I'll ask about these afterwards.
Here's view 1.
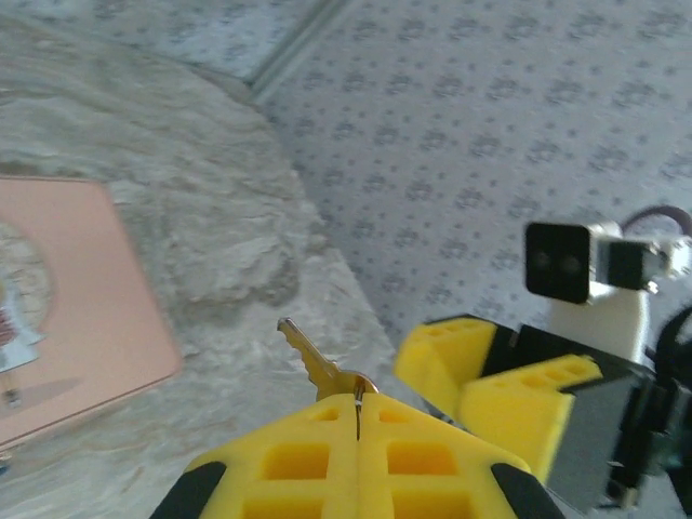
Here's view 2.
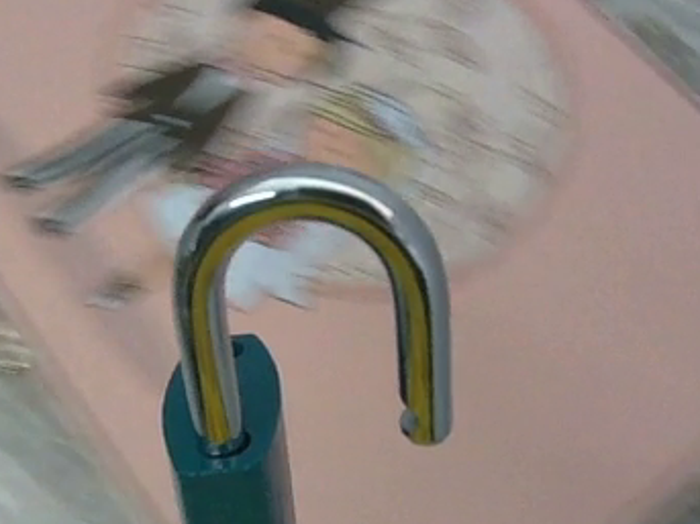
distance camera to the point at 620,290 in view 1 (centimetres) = 20.7
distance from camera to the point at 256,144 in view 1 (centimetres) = 72.7
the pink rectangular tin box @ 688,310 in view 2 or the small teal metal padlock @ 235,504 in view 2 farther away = pink rectangular tin box
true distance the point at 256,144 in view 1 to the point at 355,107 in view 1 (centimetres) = 19.2
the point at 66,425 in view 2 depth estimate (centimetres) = 24.5
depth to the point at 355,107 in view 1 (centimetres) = 77.0
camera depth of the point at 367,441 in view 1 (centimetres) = 6.9
